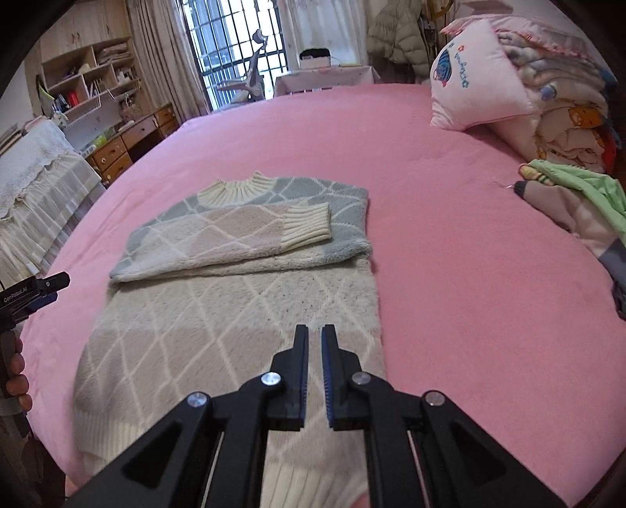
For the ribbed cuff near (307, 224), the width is 2.5in.
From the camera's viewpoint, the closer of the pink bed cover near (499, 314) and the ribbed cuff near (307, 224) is the pink bed cover.
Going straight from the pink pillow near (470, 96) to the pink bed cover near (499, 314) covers 23.4in.
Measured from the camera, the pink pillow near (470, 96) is 16.2in away.
